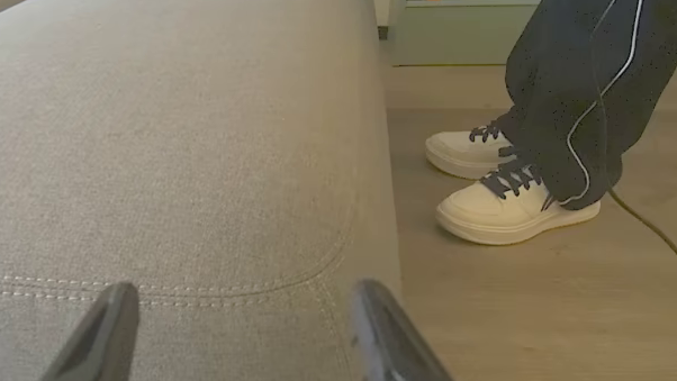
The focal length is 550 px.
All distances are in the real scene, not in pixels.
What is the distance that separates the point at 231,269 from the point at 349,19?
468mm

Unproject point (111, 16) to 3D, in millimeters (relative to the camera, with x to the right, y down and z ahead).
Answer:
(-253, -196, 606)

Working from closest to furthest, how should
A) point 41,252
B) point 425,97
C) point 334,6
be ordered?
point 41,252, point 334,6, point 425,97

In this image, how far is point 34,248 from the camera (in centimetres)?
30.5

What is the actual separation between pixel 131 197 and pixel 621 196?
964mm

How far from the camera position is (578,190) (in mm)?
897

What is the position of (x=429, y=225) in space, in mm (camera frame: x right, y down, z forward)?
(151, 61, 979)

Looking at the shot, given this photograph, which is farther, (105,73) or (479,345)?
(479,345)

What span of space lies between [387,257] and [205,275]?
140mm

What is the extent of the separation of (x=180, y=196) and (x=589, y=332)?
2.104ft

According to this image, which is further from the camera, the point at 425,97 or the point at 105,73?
the point at 425,97

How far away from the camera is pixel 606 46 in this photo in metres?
0.749

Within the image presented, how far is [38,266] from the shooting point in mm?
299

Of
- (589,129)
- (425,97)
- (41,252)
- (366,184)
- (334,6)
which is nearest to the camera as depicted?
(41,252)

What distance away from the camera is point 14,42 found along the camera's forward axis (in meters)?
0.541

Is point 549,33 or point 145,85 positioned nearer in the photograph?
point 145,85

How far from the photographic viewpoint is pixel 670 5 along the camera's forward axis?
693mm

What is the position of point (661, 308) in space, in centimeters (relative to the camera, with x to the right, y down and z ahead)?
(44.7, 16.6, 81.8)

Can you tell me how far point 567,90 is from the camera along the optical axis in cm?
82.5

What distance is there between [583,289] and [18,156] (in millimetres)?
772

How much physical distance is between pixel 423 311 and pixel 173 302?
552mm

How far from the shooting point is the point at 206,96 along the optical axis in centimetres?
44.1

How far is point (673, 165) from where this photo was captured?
1.151 m
